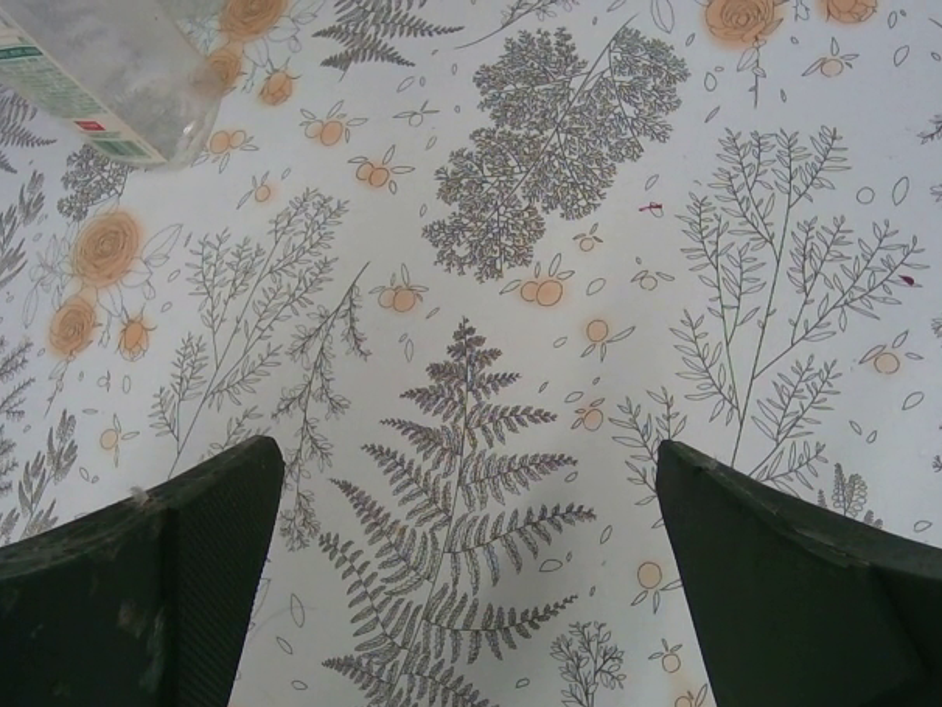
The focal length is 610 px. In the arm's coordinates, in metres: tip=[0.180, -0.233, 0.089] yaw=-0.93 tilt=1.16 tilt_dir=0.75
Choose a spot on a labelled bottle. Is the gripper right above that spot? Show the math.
Labelled bottle: at (109, 66)
Going straight down, the gripper lands at: (521, 482)
Gap right in the picture ≈ -0.158 m
Gap up in the picture ≈ 0.171 m
Picture right, in the arm's axes = (cos(yaw), sin(yaw)) = (cos(-0.93), sin(-0.93)) = (0.598, -0.802)
Picture up, in the arm's axes = (-sin(yaw), cos(yaw)) = (0.802, 0.598)
Move = gap right × picture right + gap up × picture up = -0.158 × (0.598, -0.802) + 0.171 × (0.802, 0.598) = (0.043, 0.229) m
Goal = tip + move = (0.180, -0.233) + (0.043, 0.229) = (0.223, -0.004) m
Length of the move = √(0.043² + 0.229²) = 0.233 m
Lined up (within 0.02 m)? 0.233 ≥ 0.02, so no
